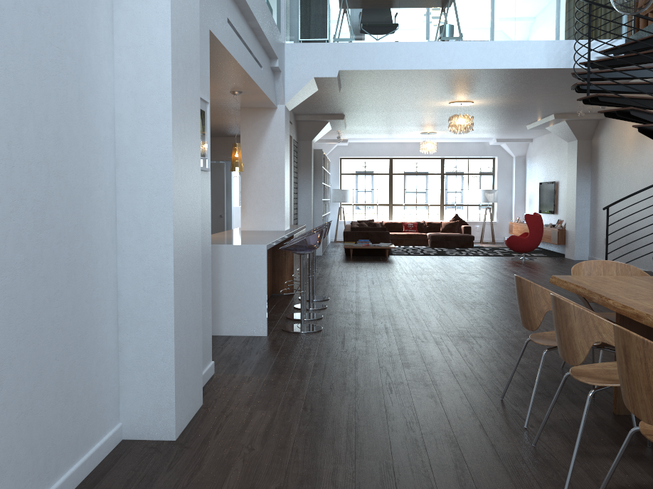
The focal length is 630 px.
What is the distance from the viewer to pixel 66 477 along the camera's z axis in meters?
2.73

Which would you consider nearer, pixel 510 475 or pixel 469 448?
pixel 510 475

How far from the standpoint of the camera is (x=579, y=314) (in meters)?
2.82

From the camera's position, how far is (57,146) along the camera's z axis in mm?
2641

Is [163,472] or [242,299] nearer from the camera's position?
[163,472]

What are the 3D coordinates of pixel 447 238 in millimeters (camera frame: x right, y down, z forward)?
(3199, -161, 16664)

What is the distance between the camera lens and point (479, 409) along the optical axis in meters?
3.90

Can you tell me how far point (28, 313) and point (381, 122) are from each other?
12.2 metres

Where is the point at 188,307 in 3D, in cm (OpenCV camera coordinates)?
(-79, 36, 360)

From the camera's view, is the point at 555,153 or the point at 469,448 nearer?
the point at 469,448

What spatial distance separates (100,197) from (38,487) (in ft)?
4.36

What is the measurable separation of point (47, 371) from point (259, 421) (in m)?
1.42

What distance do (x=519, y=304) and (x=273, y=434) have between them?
1.64 meters

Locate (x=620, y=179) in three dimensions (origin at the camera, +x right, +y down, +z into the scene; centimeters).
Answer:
(551, -122, 1184)

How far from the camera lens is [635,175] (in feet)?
36.8

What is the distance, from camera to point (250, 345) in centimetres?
557

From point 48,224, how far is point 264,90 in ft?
16.3

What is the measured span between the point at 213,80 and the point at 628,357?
17.1 ft

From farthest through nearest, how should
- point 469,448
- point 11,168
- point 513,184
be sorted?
point 513,184
point 469,448
point 11,168

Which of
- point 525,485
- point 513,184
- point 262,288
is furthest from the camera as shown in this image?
point 513,184

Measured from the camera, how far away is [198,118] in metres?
3.79

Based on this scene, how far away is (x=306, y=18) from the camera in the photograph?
328 inches

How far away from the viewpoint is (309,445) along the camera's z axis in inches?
130
